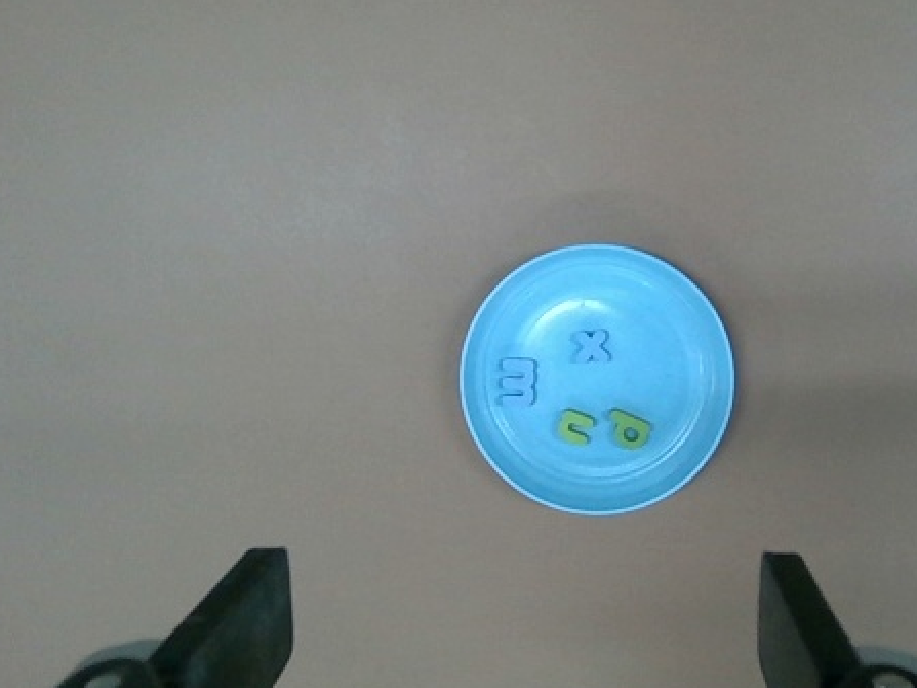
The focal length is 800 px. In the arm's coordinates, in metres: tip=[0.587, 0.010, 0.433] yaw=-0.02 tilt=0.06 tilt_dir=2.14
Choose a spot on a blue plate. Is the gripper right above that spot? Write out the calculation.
Blue plate: pixel (597, 354)
Spot straight below the gripper: (581, 357)
Error right in the image: about 0.012 m
Error up in the image: about 0.002 m
Image right, in the arm's axes = (cos(yaw), sin(yaw)) = (cos(-0.02), sin(-0.02)) = (1.000, -0.020)
Image up, in the arm's axes = (-sin(yaw), cos(yaw)) = (0.020, 1.000)
Move = error right * image right + error up * image up = 0.012 * (1.000, -0.020) + 0.002 * (0.020, 1.000) = (0.012, 0.002) m
Target = tip + move = (0.587, 0.010) + (0.012, 0.002) = (0.599, 0.012) m
Distance to move = sqrt(0.012^2 + 0.002^2) = 0.012 m
Lined up (within 0.02 m)? 0.012 < 0.02, so yes
